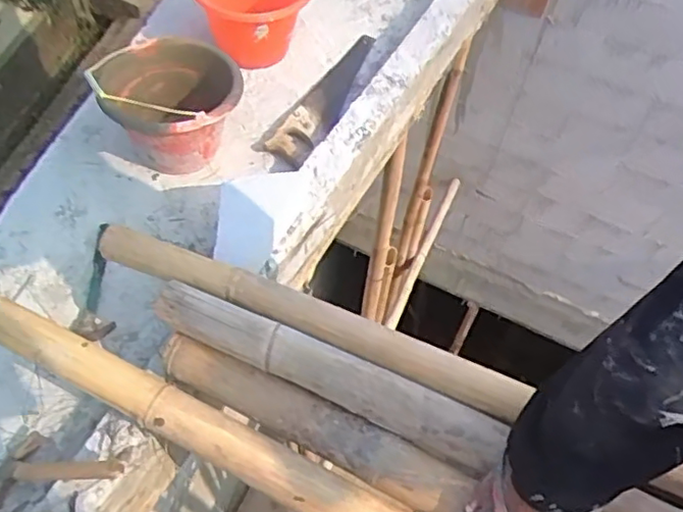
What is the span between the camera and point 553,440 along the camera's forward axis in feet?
2.373

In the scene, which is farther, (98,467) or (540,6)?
(540,6)

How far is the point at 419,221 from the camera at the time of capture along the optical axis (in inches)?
108.73

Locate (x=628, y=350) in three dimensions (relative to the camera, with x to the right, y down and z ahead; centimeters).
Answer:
(24.9, 8.2, 56.6)

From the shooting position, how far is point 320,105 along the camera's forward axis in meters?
1.526

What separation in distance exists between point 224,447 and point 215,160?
27.13 inches

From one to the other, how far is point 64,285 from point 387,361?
705 millimetres

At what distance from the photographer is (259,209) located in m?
1.209

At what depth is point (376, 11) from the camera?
5.799 feet

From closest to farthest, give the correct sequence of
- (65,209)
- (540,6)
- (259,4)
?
(65,209)
(259,4)
(540,6)

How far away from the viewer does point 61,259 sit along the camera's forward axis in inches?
52.66

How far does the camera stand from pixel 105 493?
100.1 centimetres

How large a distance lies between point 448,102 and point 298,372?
1820 mm

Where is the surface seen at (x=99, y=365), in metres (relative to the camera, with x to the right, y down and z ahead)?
(-0.386, 0.175, 1.039)

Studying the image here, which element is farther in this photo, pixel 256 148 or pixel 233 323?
pixel 256 148

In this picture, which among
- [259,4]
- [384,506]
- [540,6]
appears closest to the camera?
[384,506]

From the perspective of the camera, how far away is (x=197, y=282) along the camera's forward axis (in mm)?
1079

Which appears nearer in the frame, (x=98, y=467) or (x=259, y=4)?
(x=98, y=467)

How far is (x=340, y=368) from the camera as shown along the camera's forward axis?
0.963 m

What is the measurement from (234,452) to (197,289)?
265mm

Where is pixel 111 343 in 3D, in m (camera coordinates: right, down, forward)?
(-0.432, 0.164, 1.226)

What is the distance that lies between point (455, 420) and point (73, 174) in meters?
0.993

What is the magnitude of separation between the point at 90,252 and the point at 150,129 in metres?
0.282
